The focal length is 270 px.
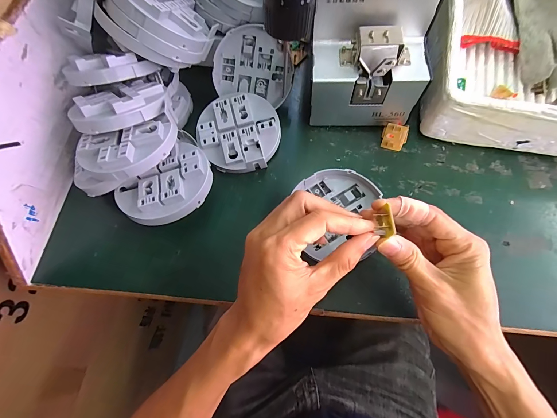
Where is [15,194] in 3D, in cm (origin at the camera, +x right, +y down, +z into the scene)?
(-26.7, -1.5, 27.9)

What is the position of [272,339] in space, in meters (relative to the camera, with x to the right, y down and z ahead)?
(-0.005, 0.098, 0.207)

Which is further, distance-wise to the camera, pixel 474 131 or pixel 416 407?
pixel 416 407

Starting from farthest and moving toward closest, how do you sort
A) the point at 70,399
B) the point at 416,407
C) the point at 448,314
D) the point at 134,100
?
the point at 70,399 > the point at 416,407 > the point at 134,100 > the point at 448,314

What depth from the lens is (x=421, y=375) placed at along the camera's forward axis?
439 mm

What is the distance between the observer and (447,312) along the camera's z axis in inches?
7.93

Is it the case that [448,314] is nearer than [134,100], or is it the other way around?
[448,314]

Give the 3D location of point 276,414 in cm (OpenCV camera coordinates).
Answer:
(-0.4, 30.3, 40.5)

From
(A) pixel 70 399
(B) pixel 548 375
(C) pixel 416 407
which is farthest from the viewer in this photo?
(B) pixel 548 375

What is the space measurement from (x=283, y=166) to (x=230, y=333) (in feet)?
0.67

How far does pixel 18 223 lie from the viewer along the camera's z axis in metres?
0.28

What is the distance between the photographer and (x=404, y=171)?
33.1 centimetres

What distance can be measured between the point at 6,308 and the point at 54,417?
0.710ft

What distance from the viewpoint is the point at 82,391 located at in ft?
1.86

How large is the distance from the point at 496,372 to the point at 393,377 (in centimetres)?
27.3

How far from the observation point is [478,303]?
7.74 inches

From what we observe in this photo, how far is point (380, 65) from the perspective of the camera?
285mm

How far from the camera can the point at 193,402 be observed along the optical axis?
221mm

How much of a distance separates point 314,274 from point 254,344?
0.07 m

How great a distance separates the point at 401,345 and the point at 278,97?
0.44 metres

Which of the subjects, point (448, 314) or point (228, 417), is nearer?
point (448, 314)

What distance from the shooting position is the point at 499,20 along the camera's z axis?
0.33 m

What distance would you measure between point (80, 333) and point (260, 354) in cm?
40.9
